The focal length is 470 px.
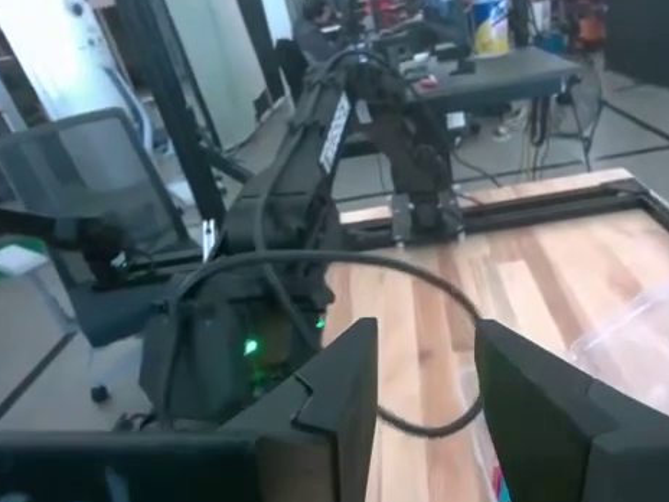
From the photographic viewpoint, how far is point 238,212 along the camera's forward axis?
33.7 centimetres

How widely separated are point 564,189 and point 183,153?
680mm

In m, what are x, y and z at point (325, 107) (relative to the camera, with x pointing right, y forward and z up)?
(-0.007, 0.407, 0.123)

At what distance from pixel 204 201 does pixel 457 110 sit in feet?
2.357

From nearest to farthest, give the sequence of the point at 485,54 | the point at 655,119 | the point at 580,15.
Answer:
the point at 485,54
the point at 655,119
the point at 580,15

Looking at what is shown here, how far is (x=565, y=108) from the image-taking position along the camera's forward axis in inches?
132.06

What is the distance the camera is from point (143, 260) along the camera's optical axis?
3.128ft

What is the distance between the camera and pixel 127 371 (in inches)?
81.27

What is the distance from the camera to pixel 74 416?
1891 mm

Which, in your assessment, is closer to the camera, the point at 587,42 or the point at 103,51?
the point at 103,51

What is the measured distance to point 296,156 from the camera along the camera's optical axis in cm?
37.2

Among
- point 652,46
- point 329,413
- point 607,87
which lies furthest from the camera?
point 607,87

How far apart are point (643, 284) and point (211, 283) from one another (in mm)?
576

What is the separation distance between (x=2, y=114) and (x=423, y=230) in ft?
12.984

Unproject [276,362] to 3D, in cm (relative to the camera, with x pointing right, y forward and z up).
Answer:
(-3.4, 28.2, -6.6)

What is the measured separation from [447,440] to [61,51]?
13.630ft

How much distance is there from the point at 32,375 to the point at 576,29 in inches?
226.52

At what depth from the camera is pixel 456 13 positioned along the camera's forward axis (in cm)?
144.7

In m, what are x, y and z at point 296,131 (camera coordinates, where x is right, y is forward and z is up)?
(-0.030, 0.392, 0.097)

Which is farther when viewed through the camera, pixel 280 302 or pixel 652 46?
pixel 652 46

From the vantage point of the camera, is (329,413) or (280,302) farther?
(280,302)

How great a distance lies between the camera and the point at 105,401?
1918 millimetres

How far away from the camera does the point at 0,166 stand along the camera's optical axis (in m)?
1.613
